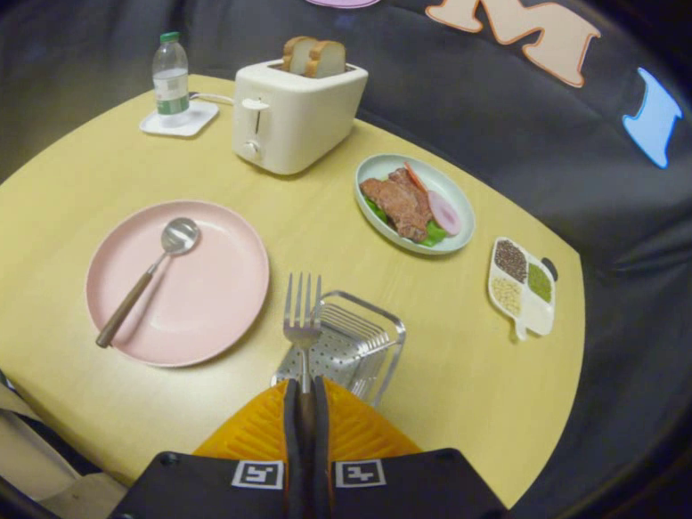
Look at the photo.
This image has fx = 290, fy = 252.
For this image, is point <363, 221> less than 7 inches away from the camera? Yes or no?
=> no
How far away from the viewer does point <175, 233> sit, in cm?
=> The depth is 30.9 centimeters.
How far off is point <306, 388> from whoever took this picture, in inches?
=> That's 4.9 inches.
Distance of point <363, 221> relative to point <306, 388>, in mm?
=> I'd say 326 millimeters.
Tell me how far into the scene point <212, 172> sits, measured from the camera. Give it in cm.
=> Around 40.2 centimeters.
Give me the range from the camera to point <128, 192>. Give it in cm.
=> Depth: 34.1 centimeters.
